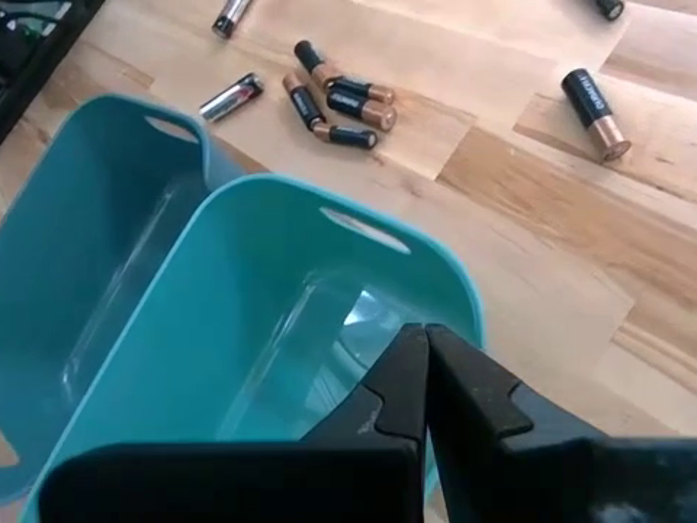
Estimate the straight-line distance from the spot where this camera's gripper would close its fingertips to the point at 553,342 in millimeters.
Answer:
121

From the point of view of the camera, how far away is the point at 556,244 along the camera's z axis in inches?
8.53

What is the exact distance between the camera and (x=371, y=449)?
0.035 meters

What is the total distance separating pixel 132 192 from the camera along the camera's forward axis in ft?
1.089

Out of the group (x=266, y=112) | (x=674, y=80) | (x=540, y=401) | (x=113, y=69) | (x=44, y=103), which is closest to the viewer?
(x=540, y=401)

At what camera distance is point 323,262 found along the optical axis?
0.255 meters

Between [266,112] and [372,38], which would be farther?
[266,112]

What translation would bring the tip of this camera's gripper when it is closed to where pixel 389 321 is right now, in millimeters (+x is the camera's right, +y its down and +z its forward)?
(2, 12, 133)

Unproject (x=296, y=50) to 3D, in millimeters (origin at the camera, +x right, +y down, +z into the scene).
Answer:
(-35, -146, 329)

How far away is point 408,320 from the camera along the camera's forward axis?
0.775ft

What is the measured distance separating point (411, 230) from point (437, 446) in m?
0.089

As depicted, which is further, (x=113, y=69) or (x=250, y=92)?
(x=113, y=69)

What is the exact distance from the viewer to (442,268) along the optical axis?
16.5 cm

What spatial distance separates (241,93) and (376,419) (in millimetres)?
331

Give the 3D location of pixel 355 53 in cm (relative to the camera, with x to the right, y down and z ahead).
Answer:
(0.5, -14.2, 32.1)

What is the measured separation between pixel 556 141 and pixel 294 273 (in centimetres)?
15.4

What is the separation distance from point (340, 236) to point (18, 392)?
9.42 inches

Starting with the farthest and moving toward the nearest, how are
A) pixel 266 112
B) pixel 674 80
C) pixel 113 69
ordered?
pixel 113 69 → pixel 266 112 → pixel 674 80

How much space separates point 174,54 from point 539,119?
33.0 cm

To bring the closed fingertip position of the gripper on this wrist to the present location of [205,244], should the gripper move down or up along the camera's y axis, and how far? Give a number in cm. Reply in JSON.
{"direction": "up", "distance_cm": 2.6}

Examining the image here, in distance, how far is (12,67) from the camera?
1.649ft

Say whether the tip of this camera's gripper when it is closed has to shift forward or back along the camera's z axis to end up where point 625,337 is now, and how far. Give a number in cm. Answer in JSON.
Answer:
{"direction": "forward", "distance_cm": 8.3}

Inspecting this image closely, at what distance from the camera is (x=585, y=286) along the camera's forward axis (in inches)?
8.05

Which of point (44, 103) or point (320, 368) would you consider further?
point (44, 103)

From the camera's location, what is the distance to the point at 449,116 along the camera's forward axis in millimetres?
268

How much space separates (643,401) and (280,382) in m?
0.175

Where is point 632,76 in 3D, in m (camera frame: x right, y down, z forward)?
(0.142, -0.093, 0.224)
